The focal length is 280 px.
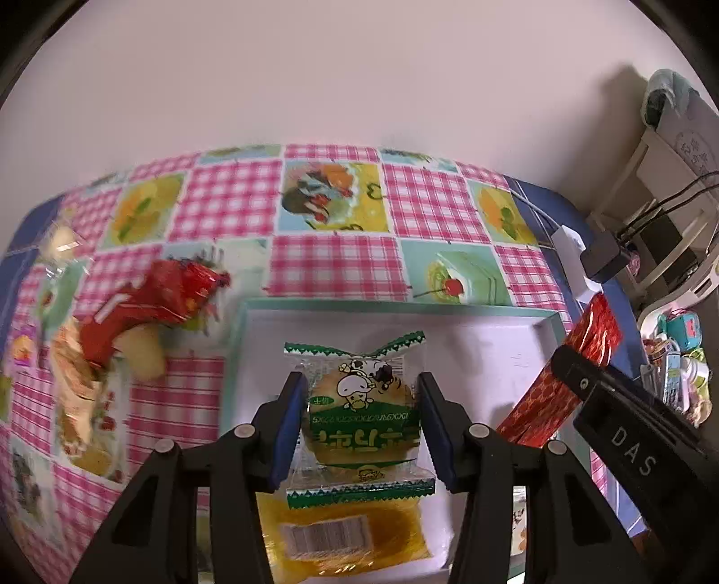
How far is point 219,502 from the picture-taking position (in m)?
0.05

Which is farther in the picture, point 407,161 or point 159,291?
point 407,161

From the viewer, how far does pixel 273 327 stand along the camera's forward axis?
206 mm

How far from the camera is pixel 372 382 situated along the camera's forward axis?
0.10 m

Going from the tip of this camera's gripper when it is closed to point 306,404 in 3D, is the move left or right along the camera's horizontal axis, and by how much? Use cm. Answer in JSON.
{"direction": "left", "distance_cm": 2.0}

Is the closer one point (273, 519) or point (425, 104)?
point (273, 519)

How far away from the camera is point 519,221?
338 mm

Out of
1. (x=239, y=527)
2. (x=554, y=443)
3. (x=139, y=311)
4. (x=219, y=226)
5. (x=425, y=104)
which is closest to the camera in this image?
(x=239, y=527)

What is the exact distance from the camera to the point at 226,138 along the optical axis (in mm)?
299

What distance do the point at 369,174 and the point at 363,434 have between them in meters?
0.30

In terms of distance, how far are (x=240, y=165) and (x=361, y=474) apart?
13.80 inches

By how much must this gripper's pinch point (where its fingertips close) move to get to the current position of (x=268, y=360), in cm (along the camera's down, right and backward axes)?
(0.4, -6.6, -6.6)

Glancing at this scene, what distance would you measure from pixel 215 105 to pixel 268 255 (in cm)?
24.1

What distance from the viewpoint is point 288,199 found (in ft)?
0.92

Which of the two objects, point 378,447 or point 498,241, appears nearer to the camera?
point 378,447

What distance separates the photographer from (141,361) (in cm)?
15.7

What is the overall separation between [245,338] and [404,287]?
5.74 inches

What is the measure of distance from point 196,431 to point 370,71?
417 millimetres

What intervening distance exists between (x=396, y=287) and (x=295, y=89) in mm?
280

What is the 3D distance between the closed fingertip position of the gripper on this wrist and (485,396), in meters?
0.14

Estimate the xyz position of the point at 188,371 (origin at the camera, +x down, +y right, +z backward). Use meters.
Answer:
(0.050, -0.135, -0.185)

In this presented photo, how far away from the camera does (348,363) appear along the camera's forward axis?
108mm

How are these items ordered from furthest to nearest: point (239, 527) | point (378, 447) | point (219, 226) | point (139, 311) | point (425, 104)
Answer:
point (425, 104)
point (219, 226)
point (139, 311)
point (378, 447)
point (239, 527)

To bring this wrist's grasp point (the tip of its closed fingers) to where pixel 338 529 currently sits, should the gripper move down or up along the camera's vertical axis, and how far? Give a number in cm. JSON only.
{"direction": "down", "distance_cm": 8.2}

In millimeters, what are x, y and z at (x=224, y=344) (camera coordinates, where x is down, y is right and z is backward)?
(28, -106, -201)

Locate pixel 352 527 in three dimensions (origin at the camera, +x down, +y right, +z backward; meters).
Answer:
(0.117, -0.003, -0.114)

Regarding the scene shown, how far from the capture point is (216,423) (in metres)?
0.17
